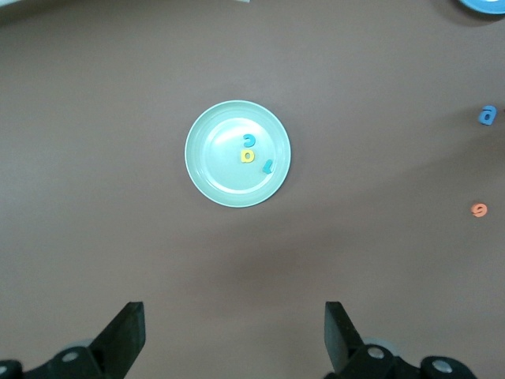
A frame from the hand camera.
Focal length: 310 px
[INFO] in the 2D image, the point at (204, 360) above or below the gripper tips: below
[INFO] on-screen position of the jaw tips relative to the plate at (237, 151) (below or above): below
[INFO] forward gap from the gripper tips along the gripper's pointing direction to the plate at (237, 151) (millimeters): 431
